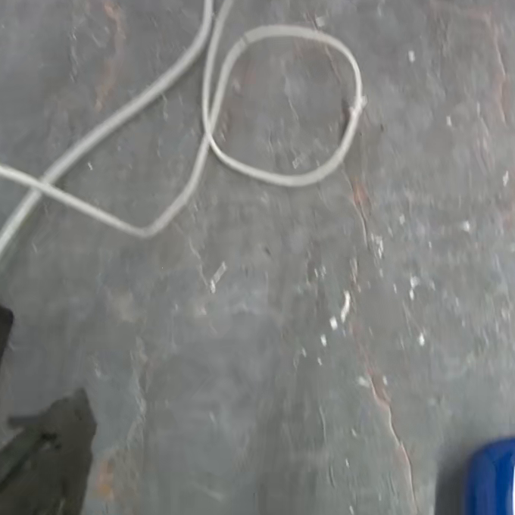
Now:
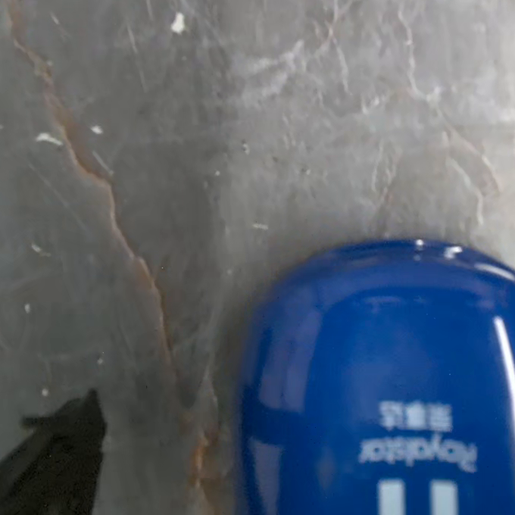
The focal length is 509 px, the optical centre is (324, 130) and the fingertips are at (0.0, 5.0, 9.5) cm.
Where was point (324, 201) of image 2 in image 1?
[485, 426]
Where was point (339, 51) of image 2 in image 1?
[489, 360]
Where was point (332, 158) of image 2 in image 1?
[488, 407]
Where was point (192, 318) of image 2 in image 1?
[425, 477]
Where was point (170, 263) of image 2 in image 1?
[415, 447]
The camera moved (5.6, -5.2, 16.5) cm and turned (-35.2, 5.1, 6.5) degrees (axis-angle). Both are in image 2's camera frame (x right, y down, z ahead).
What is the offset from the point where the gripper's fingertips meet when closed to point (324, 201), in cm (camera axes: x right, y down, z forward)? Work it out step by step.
In image 1: (485, 426)
Lens distortion: small, but non-square pixels can throw off triangulation
Depth ≈ 10.0 cm
Right of the camera = (x − centre x) × depth / focal length = (324 − 324) × 10.0 / 509 = 0.0 cm
Down from the camera = (y − centre y) × depth / focal length = (201 − 130) × 10.0 / 509 = 1.4 cm
From the fingertips = (right, down, depth) − fingertips = (0.0, 1.4, 10.0) − (0.0, 5.0, 9.5) = (0.0, -3.6, 0.5) cm
Would closing now pinch that exact spot? no
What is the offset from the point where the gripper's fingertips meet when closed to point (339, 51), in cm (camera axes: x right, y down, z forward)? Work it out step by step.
In image 1: (489, 360)
Lens distortion: small
Corrected for the turn = (489, 360) rotated by (35.2, -5.1, -6.5) degrees = (436, 15)
Disparity in x = 436 − 339 = 97 px
Pixels from centre = 436 − 324 = 112 px
Depth = (focal length × move right − pixels from centre × move ahead) / disparity = (509 × 5.6 − 112 × 16.5) / 97 = (2850.4 − 1848) / 97 = 1002.4 / 97 = 10.3 cm
Right of the camera = (x − centre x) × depth / focal length = (339 − 324) × 10.3 / 509 = 0.3 cm
Down from the camera = (y − centre y) × depth / focal length = (51 − 130) × 10.3 / 509 = -1.6 cm
From the fingertips = (right, down, depth) − fingertips = (0.3, -1.6, 10.3) − (0.0, 5.0, 9.5) = (0.3, -6.6, 0.8) cm
Would closing now pinch that exact spot? no
